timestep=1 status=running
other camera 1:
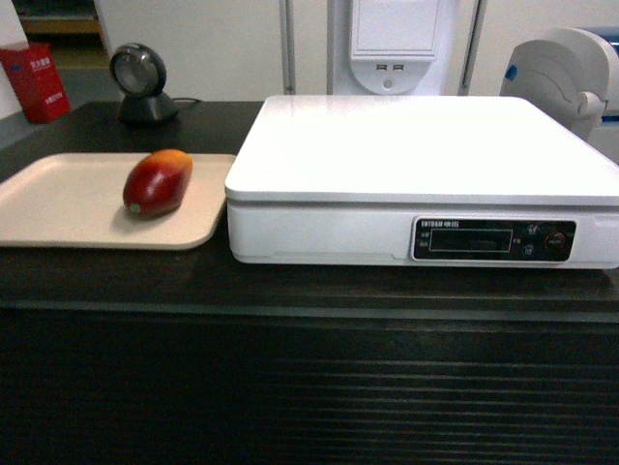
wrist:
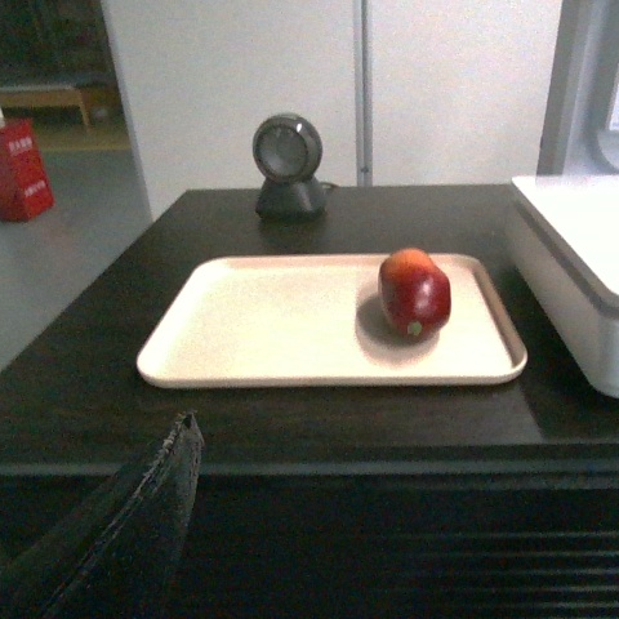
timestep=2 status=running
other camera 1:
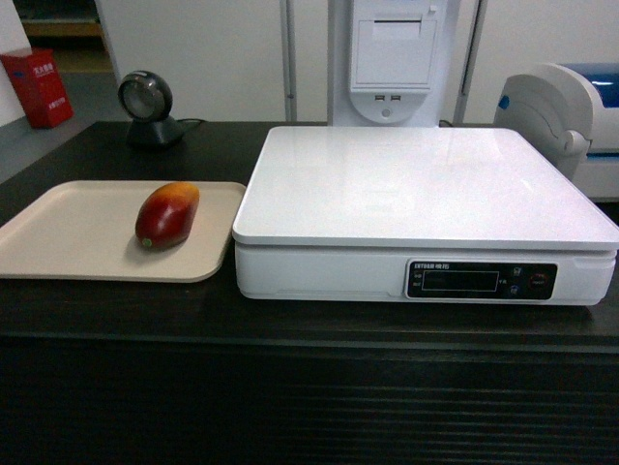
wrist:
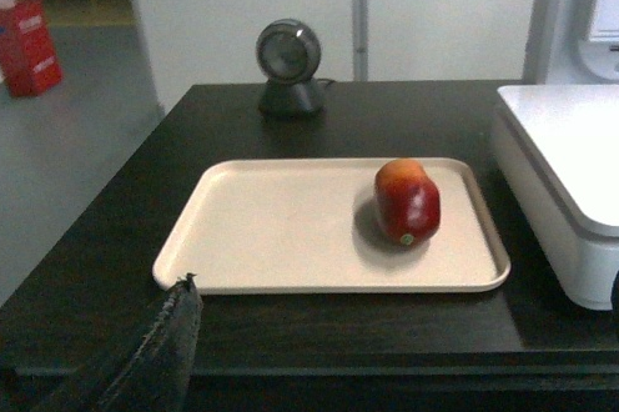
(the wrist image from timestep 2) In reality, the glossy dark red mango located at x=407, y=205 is 5.7 cm wide.
